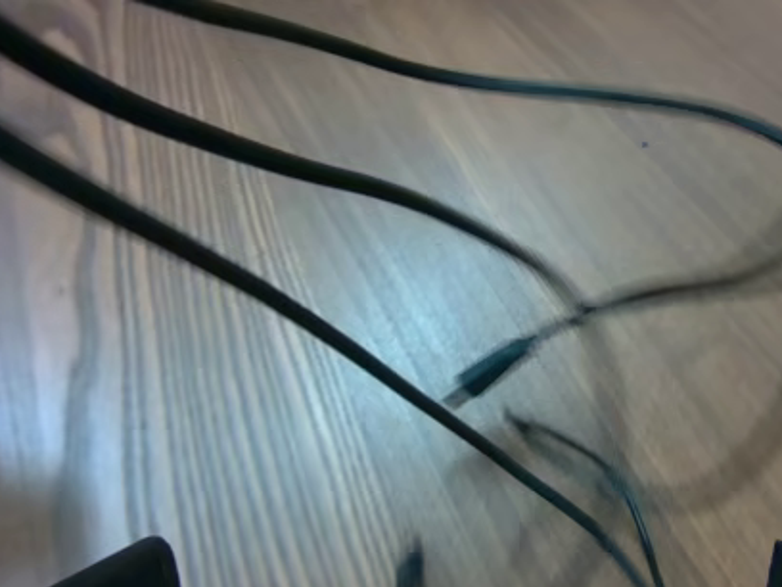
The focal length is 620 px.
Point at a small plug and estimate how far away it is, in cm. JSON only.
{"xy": [478, 376], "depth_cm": 34.3}
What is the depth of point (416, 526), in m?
0.297
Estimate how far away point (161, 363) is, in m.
0.336
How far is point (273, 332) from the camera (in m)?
0.350
